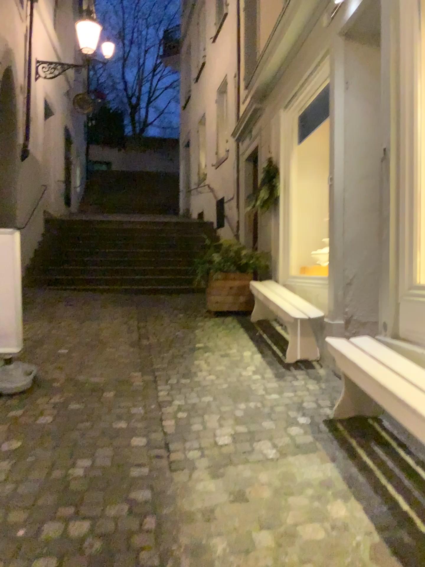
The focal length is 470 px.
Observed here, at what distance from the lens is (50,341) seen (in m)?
4.51

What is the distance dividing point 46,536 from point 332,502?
3.88 ft

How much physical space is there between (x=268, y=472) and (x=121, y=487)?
0.70 meters

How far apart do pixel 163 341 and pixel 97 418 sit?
1824mm

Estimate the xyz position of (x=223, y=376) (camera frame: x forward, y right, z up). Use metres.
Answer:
(3.69, 0.09, -0.78)

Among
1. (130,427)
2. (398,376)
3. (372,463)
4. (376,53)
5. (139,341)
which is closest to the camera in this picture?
(398,376)

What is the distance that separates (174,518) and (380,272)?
1.90 m

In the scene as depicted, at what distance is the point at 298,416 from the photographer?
2.90 metres

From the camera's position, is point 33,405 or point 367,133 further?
point 367,133

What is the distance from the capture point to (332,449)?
8.16 ft

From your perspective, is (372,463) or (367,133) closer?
(372,463)

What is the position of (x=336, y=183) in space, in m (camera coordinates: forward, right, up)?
(3.84, 1.02, 0.76)

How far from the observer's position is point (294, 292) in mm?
4754

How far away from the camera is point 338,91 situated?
3.68m

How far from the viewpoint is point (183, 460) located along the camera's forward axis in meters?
2.44

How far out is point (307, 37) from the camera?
14.2 ft

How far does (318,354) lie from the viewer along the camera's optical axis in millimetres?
3947

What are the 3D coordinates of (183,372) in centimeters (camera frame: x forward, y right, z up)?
(382, -23, -77)

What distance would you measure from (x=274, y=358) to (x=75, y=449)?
2.04 meters

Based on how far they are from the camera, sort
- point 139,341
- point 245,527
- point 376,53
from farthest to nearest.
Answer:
point 139,341
point 376,53
point 245,527

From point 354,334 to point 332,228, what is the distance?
2.89 feet

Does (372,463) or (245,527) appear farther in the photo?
(372,463)

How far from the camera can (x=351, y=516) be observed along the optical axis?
1931 millimetres
